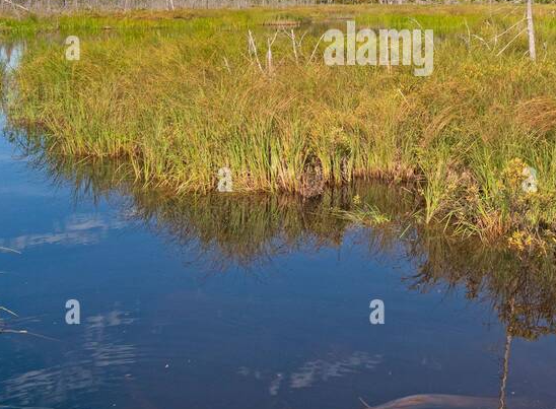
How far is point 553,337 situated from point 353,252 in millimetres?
3026

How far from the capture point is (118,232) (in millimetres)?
10147

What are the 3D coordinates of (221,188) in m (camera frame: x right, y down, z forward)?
(-0.84, -0.28, 11.45)

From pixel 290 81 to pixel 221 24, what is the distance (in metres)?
17.6

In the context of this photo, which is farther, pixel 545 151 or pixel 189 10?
pixel 189 10

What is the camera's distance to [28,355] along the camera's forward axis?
692 centimetres

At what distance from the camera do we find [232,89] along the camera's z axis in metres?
12.9

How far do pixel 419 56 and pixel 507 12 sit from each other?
15635 mm

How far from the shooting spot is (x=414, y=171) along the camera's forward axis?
11.0 metres

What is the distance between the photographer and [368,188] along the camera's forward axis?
11.1 metres

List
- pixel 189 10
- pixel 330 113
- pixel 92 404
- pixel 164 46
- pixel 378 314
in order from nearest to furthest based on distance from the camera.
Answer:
1. pixel 92 404
2. pixel 378 314
3. pixel 330 113
4. pixel 164 46
5. pixel 189 10

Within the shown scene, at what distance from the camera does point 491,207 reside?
8.87 metres

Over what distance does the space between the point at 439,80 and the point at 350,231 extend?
4056 millimetres

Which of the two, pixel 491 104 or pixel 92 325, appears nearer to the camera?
pixel 92 325

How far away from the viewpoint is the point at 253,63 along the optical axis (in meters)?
14.9

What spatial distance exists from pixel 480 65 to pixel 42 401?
359 inches

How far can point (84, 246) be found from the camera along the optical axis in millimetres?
9703

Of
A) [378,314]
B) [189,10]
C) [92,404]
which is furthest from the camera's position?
[189,10]

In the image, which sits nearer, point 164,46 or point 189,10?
point 164,46

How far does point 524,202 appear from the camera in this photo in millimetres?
8504

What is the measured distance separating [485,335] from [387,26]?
24957mm

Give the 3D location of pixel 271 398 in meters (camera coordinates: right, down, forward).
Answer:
(-0.02, 1.50, 6.05)

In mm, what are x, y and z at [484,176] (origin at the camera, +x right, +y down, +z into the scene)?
(2716, -363, 9239)
